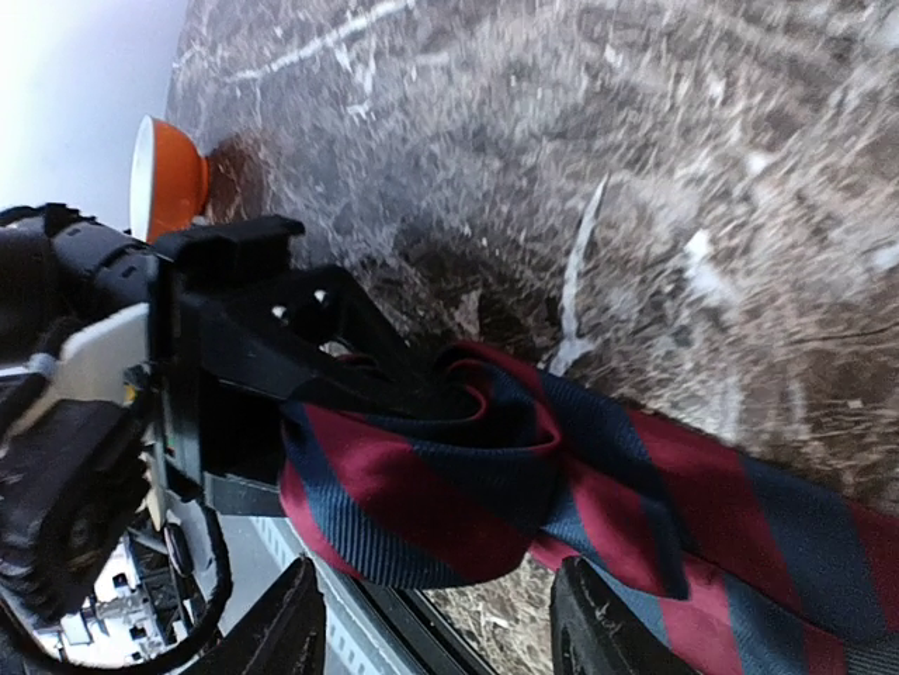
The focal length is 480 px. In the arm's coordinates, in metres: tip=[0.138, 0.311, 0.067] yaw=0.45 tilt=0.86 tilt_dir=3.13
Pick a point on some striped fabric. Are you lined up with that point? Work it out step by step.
Striped fabric: pixel (750, 568)
Where the gripper would land if lowered straight down: (538, 525)
Offset right in the picture ≈ 0.055 m
Offset up in the picture ≈ -0.004 m
Picture right, in the arm's axes = (cos(yaw), sin(yaw)) = (cos(0.45), sin(0.45)) = (0.900, 0.435)
Picture up, in the arm's axes = (-sin(yaw), cos(yaw)) = (-0.435, 0.900)
Move = offset right × picture right + offset up × picture up = 0.055 × (0.900, 0.435) + (-0.004) × (-0.435, 0.900) = (0.051, 0.020) m
Target = tip + move = (0.138, 0.311) + (0.051, 0.020) = (0.189, 0.331) m
Length of the move = √(0.051² + 0.020²) = 0.055 m
Lined up (within 0.02 m)? 0.055 ≥ 0.02, so no
